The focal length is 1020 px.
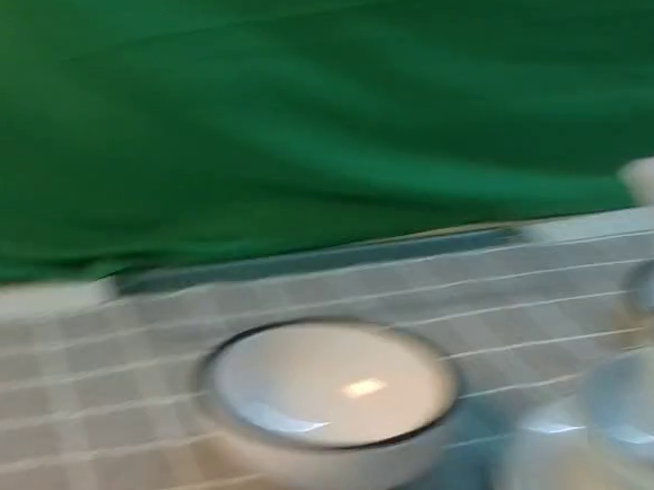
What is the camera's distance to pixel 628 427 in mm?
440

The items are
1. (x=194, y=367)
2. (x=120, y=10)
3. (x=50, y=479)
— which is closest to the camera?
(x=50, y=479)

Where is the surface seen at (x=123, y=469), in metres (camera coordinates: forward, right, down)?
(0.460, -0.094, 0.104)

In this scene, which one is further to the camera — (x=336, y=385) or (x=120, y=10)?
(x=120, y=10)

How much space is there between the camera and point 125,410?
50.6 cm

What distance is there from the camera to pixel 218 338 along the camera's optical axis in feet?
1.896

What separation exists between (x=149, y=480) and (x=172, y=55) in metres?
0.286

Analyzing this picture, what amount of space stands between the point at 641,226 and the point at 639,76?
103 millimetres

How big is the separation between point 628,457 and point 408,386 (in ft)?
0.334

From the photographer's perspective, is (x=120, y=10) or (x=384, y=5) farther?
(x=384, y=5)

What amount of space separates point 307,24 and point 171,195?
0.138 metres

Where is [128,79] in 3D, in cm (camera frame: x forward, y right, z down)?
(62.7, -12.2, -10.2)

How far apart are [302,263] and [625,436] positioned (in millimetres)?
284

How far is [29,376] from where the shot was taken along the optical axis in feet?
1.750

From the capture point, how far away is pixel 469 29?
691 millimetres

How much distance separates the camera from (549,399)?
1.734 ft

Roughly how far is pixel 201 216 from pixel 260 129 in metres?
0.069

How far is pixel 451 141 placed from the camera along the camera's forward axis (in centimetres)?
71.4

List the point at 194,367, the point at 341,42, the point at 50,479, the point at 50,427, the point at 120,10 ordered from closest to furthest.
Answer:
the point at 50,479 → the point at 50,427 → the point at 194,367 → the point at 120,10 → the point at 341,42

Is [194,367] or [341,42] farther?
[341,42]

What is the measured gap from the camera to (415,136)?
2.309ft

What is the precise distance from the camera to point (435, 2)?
0.677 metres

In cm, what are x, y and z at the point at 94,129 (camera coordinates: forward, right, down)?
(63.0, -14.4, -7.2)
